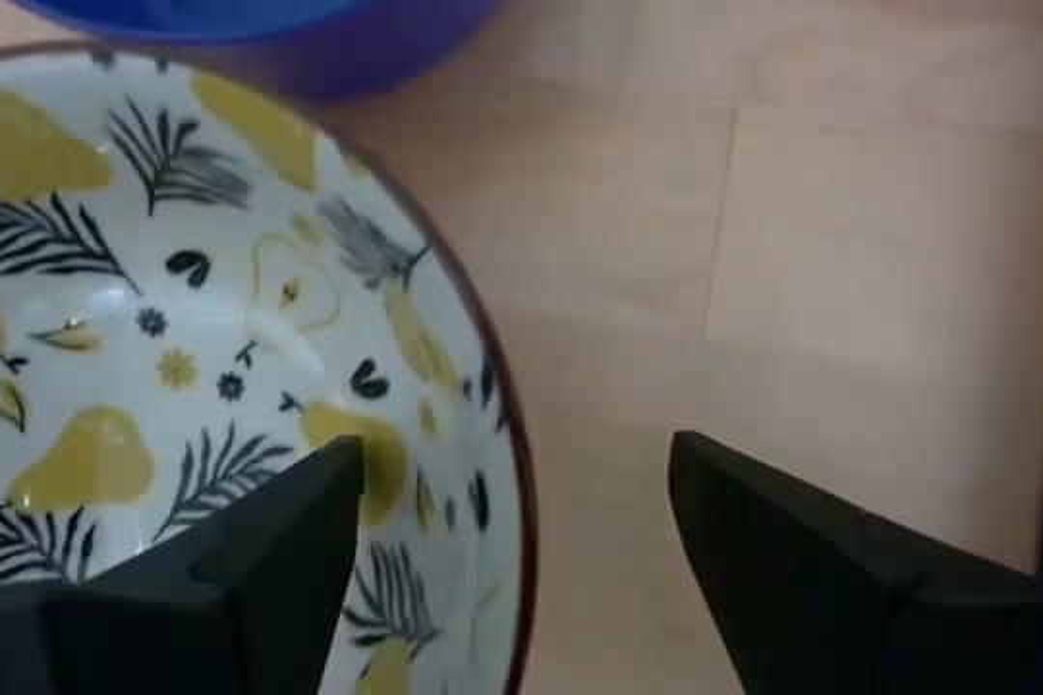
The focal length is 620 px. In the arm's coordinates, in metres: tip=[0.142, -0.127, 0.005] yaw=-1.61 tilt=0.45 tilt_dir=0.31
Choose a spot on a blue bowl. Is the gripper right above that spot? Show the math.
Blue bowl: pixel (321, 49)
Where the gripper would land: (519, 443)
Error right in the picture ≈ -0.031 m
Error up in the picture ≈ 0.069 m
Picture right, in the arm's axes = (cos(yaw), sin(yaw)) = (cos(-1.61), sin(-1.61)) = (-0.039, -0.999)
Picture up, in the arm's axes = (-sin(yaw), cos(yaw)) = (0.999, -0.039)
Move = error right × picture right + error up × picture up = -0.031 × (-0.039, -0.999) + 0.069 × (0.999, -0.039) = (0.070, 0.028) m
Goal = tip + move = (0.142, -0.127) + (0.070, 0.028) = (0.212, -0.099) m
Length of the move = √(0.070² + 0.028²) = 0.075 m
Lined up (within 0.02 m)? 0.075 ≥ 0.02, so no
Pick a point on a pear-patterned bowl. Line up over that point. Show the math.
Pear-patterned bowl: pixel (153, 298)
Where the gripper would land: (519, 443)
Error right in the picture ≈ -0.070 m
Error up in the picture ≈ 0.029 m
Picture right, in the arm's axes = (cos(yaw), sin(yaw)) = (cos(-1.61), sin(-1.61)) = (-0.039, -0.999)
Picture up, in the arm's axes = (-sin(yaw), cos(yaw)) = (0.999, -0.039)
Move = error right × picture right + error up × picture up = -0.070 × (-0.039, -0.999) + 0.029 × (0.999, -0.039) = (0.032, 0.069) m
Goal = tip + move = (0.142, -0.127) + (0.032, 0.069) = (0.174, -0.058) m
Length of the move = √(0.032² + 0.069²) = 0.076 m
Lined up to begin with (within 0.02 m)? 0.076 ≥ 0.02, so no
